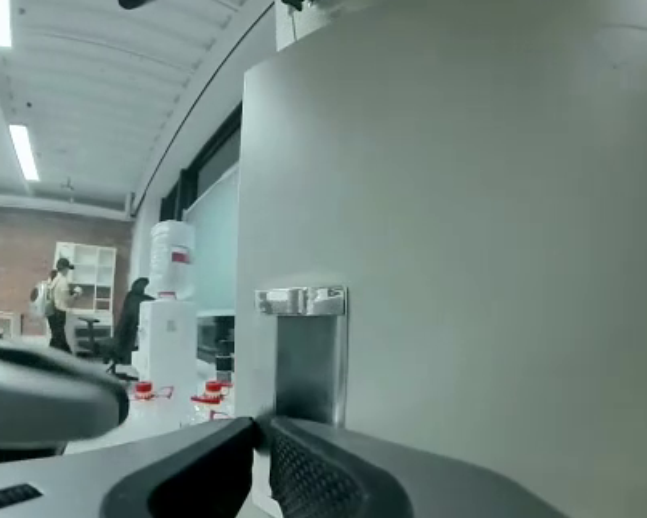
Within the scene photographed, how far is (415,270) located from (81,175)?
4422 mm

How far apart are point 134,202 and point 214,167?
2.25 meters

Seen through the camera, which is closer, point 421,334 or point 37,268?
point 421,334

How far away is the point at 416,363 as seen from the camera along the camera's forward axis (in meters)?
0.09

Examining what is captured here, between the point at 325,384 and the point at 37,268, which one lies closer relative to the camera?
the point at 325,384

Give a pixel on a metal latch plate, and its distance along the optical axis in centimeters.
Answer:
(304, 356), 10.6 centimeters

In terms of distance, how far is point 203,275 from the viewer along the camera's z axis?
202.1cm

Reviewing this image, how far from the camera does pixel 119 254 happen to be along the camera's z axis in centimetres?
317.8

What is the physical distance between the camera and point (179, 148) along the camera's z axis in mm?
2322

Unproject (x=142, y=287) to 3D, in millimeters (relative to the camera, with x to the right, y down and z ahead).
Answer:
(-1491, 202, 1641)

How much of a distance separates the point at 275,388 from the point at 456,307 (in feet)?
0.28

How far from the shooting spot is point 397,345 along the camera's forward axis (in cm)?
9.7

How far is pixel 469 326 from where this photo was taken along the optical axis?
3.42 inches

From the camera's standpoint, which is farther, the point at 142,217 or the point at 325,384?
the point at 142,217

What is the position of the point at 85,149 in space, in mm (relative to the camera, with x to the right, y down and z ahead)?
(-2845, -1560, 2073)

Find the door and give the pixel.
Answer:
(501,210)

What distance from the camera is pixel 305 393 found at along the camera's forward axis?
10.1 cm

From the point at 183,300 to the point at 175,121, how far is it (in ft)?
6.60

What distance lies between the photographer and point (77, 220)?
270.9 centimetres
